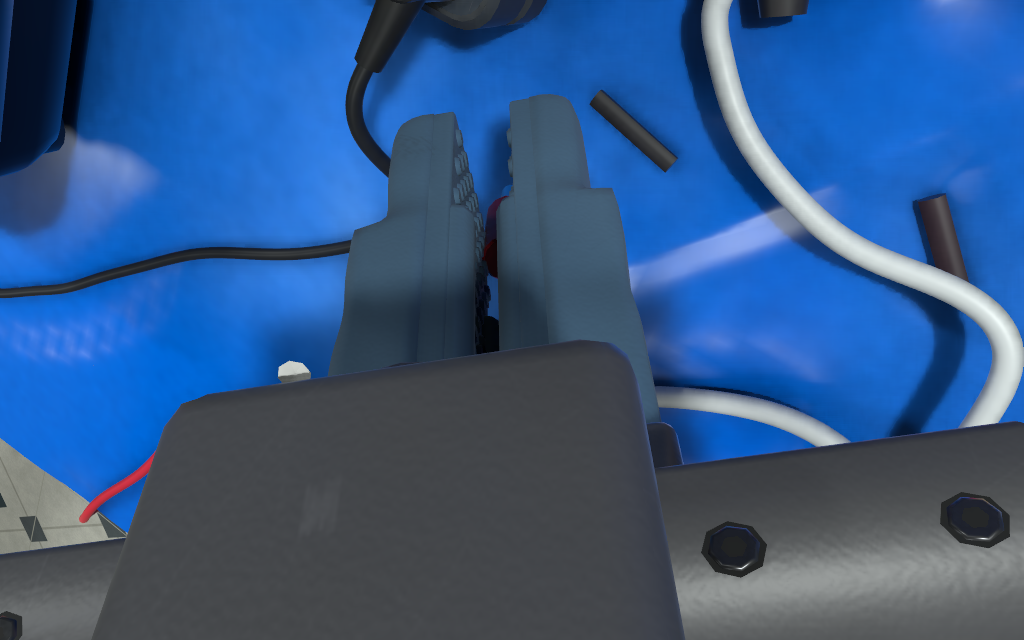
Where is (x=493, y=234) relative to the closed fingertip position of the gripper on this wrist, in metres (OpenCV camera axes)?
(-0.001, 0.011, -0.002)

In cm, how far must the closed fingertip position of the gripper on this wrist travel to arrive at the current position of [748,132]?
4.6

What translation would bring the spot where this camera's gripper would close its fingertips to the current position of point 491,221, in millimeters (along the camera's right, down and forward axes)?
(-1, 8, 3)

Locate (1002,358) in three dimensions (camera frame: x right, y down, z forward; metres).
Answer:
(0.083, 0.007, 0.151)

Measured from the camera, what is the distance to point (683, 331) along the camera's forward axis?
0.639 ft

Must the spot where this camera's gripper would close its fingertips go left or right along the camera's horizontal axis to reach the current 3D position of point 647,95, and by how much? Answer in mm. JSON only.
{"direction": "right", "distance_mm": 30}

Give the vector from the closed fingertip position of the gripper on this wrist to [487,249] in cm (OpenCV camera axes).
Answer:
(-0.2, 1.3, -0.4)

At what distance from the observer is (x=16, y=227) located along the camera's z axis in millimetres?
278

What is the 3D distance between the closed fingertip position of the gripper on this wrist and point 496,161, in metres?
0.046

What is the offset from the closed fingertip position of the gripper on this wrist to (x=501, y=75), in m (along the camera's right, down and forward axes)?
(0.000, -0.028, 0.037)

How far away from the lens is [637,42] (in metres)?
0.178

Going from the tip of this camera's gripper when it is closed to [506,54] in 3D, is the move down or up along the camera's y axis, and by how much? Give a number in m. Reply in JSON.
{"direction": "up", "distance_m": 0.031}

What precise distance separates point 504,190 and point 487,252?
0.087ft

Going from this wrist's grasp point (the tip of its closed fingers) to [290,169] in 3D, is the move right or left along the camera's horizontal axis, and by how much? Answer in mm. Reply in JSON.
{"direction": "left", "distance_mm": 54}

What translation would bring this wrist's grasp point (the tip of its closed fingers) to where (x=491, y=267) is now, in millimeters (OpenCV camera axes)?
(-1, 16, -2)

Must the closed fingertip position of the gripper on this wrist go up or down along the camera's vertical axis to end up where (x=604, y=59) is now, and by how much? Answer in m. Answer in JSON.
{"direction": "up", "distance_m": 0.028}

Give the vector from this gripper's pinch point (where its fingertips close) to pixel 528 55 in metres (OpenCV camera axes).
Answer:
(0.006, -0.031, 0.033)

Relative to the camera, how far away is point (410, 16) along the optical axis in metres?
0.154
